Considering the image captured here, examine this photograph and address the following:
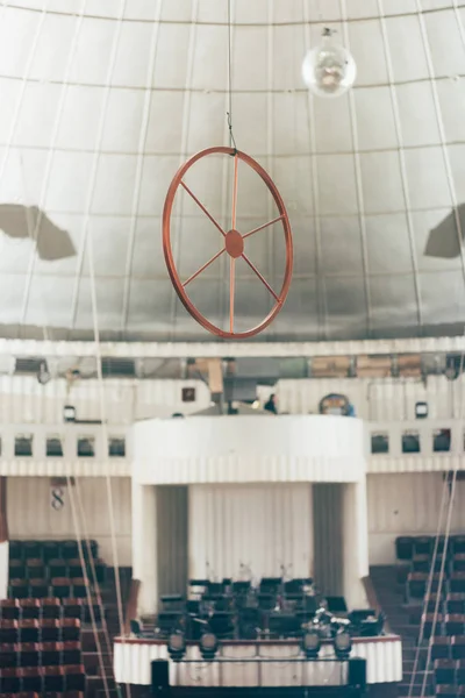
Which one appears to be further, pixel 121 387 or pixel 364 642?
pixel 121 387

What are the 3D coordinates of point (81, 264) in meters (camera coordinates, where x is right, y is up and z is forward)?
(-3.32, 1.86, 29.67)

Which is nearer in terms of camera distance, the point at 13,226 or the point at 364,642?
the point at 364,642

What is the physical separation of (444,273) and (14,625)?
39.9 ft

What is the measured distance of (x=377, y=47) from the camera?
27.5 m

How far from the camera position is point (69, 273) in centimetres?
2978

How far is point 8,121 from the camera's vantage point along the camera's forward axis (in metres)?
27.9

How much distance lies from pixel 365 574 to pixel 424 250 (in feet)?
23.6

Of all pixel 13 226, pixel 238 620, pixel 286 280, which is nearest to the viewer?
pixel 286 280

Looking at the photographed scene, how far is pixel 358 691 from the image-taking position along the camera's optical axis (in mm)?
23859

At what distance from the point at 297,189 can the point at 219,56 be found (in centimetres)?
341

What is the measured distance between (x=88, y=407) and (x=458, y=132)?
10042 mm

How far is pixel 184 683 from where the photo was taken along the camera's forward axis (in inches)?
951

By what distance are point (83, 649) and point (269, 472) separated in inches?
195

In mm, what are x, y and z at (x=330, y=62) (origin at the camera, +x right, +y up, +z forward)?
(1442, 4206, 19734)

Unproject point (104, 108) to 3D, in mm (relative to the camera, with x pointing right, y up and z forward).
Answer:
(-2684, 5016, 28094)

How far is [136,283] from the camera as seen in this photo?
29953mm

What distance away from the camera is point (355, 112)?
28.3 meters

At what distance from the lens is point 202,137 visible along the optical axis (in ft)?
93.2

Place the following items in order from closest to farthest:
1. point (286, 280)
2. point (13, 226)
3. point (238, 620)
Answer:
1. point (286, 280)
2. point (238, 620)
3. point (13, 226)

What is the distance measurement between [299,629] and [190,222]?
9.85m

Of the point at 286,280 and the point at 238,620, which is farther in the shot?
the point at 238,620

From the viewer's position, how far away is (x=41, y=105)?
27922 mm
